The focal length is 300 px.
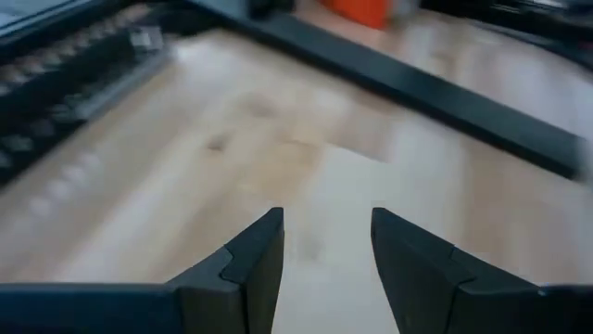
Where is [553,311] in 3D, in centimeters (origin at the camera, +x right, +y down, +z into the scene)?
(3.1, 1.7, 3.7)

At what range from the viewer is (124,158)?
0.210 meters

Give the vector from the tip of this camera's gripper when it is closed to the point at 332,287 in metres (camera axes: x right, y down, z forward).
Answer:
(0.008, 0.046, 0.055)

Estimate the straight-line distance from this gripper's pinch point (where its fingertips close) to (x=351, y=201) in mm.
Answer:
97

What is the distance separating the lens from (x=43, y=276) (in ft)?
0.506

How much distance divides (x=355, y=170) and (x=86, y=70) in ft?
0.749

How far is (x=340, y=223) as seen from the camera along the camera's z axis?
192 mm

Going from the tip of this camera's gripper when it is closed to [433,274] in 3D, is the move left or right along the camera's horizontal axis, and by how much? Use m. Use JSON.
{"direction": "right", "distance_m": 0.019}

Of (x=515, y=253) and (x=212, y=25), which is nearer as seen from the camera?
(x=515, y=253)

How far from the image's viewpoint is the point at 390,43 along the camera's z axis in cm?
35.5

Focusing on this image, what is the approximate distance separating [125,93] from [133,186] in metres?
0.105

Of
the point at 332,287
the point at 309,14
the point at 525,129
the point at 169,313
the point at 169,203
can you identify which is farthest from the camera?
the point at 309,14

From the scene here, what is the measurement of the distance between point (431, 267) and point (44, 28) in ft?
1.233

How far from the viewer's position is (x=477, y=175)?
0.226m

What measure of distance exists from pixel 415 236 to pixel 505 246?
152 mm

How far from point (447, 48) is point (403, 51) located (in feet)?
0.202

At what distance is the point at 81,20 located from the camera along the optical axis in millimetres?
304

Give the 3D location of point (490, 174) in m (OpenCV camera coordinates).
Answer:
(0.147, 0.004, 0.228)

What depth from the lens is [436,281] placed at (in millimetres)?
62

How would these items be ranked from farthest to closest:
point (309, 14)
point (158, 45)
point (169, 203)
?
point (309, 14), point (158, 45), point (169, 203)

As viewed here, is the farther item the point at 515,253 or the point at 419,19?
the point at 419,19

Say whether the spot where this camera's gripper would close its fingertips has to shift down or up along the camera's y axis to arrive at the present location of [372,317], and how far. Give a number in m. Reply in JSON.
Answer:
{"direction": "down", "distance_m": 0.058}

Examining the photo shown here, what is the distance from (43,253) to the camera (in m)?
0.161

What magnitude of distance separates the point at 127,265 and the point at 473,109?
11.24 inches

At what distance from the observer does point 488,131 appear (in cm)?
24.5

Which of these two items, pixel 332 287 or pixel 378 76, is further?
pixel 378 76

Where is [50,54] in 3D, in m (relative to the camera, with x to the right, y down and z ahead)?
(-0.235, -0.109, 0.281)
